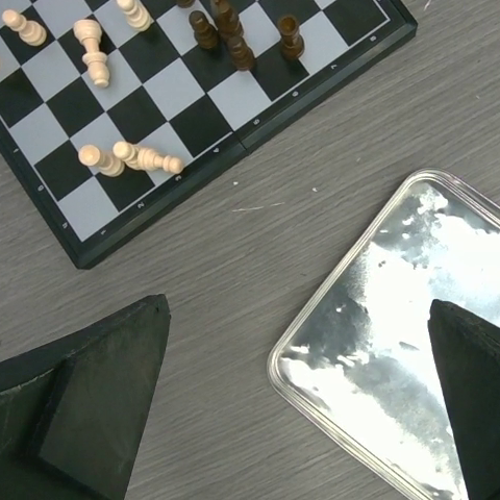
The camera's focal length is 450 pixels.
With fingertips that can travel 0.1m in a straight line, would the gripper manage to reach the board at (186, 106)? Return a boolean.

False

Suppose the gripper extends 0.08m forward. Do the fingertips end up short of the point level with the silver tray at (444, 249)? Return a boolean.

True

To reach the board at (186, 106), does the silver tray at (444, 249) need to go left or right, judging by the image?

Left.

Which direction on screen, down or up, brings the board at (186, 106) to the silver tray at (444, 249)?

Down.

